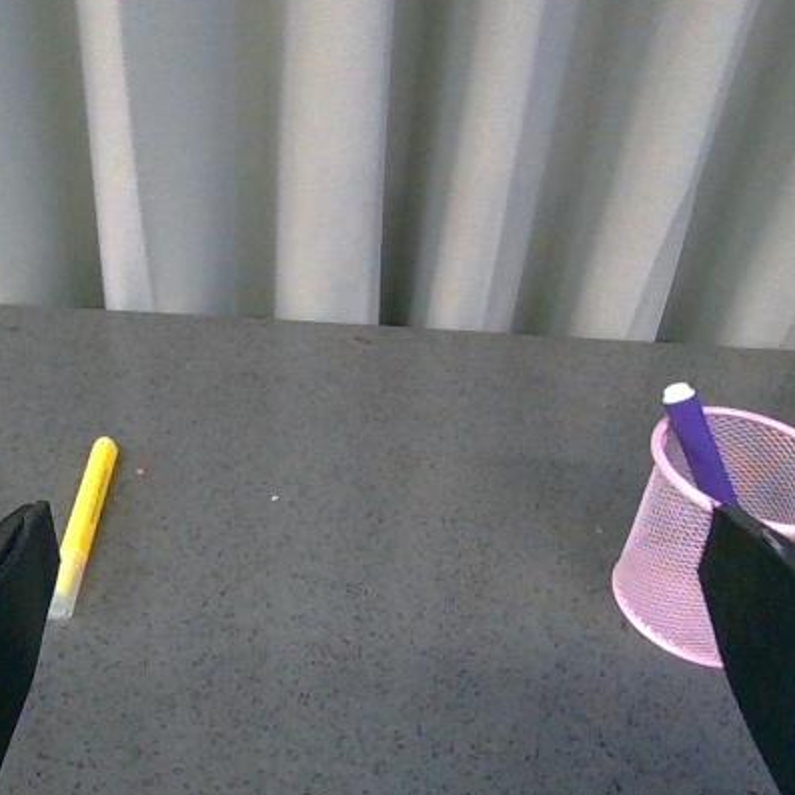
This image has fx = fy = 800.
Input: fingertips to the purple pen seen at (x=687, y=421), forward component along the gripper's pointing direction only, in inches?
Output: 9.3 inches
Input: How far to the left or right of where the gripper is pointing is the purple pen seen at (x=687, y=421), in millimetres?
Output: Right 177 millimetres
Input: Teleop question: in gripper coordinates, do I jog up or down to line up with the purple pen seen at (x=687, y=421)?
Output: Down
